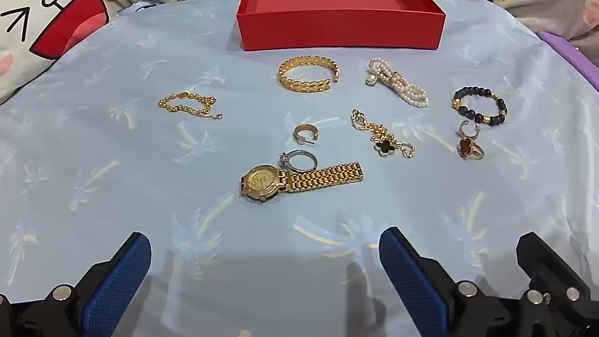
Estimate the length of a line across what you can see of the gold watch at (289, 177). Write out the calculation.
Real span ≈ 7.6 cm
Edge pixels: (241, 188), (359, 163)
Apparent span = √((359 − 241)² + (188 − 163)²) = 121 px
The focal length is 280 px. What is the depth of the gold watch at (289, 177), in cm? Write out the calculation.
Distance = focal length × real span ÷ apparent span = 280 × 7.6 ÷ 121 = 17.6 cm
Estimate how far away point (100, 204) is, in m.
0.170
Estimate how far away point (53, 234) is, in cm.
15.3
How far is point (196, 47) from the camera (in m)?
0.335
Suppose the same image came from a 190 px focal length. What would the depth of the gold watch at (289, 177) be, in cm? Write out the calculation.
Distance = focal length × real span ÷ apparent span = 190 × 7.6 ÷ 121 = 11.9 cm
